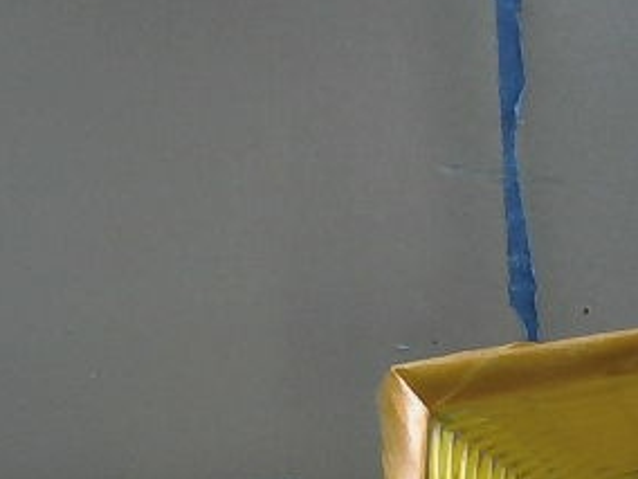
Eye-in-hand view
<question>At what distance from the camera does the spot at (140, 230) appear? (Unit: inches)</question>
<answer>Roughly 17.4 inches.</answer>
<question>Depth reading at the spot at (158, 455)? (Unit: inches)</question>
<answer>The depth is 16.0 inches.</answer>
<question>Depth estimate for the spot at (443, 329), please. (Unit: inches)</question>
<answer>The camera is 14.7 inches from the spot at (443, 329).</answer>
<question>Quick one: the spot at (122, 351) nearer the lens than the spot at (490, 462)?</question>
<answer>Nope.</answer>
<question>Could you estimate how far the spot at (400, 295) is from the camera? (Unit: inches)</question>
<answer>About 15.1 inches.</answer>
